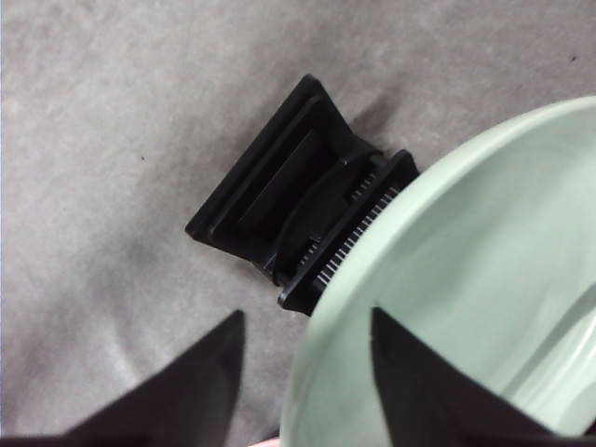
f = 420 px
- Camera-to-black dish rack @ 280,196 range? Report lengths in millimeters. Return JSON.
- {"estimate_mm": 258}
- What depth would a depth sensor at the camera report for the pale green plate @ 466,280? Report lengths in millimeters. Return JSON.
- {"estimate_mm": 178}
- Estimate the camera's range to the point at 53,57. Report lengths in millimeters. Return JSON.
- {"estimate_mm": 449}
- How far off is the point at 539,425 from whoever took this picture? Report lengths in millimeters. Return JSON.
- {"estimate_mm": 68}
